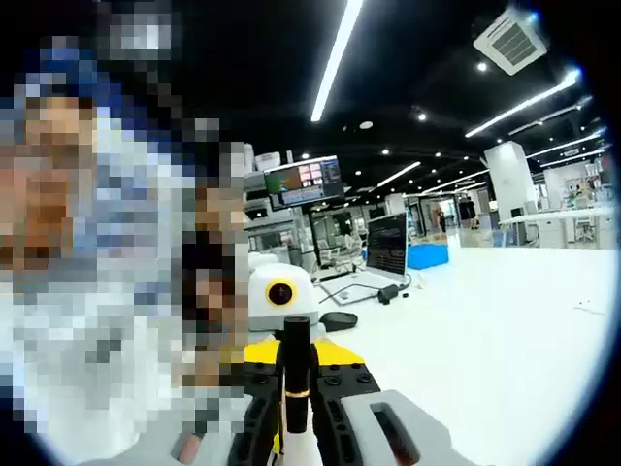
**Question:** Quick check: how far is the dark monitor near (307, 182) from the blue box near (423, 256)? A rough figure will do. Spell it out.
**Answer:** one hundred six centimetres

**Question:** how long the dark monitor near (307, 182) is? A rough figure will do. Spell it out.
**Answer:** fifty-nine centimetres

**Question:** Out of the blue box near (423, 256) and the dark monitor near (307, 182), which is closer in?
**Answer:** the blue box

